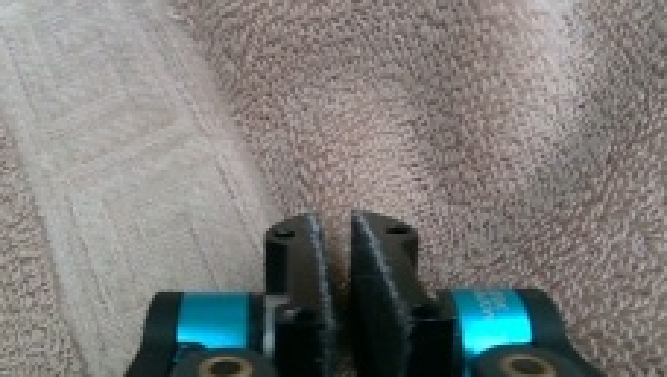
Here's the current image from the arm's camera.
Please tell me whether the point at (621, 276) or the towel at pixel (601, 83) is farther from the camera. The towel at pixel (601, 83)
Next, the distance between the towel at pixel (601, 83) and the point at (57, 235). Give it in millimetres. 123 millimetres
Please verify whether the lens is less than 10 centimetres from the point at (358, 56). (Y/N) N
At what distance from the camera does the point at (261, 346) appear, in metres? 0.078 metres
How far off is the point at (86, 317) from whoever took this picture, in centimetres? 11.8 centimetres
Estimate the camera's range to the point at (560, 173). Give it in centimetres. 12.1 centimetres
